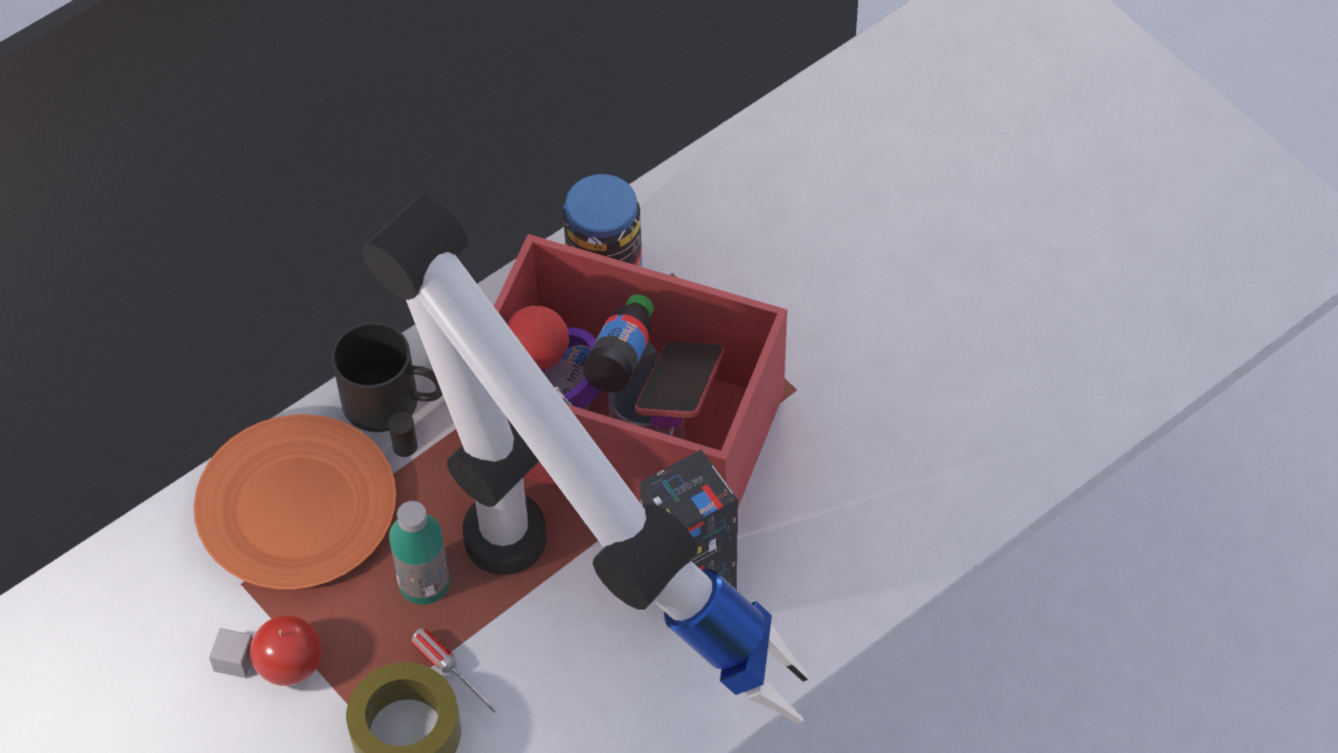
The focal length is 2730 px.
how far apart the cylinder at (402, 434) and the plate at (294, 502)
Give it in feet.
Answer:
About 0.5 ft, straight-line.
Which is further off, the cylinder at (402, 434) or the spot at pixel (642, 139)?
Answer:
The spot at pixel (642, 139) is farther.
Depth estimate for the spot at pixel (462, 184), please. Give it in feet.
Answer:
The spot at pixel (462, 184) sits about 11.7 ft away.
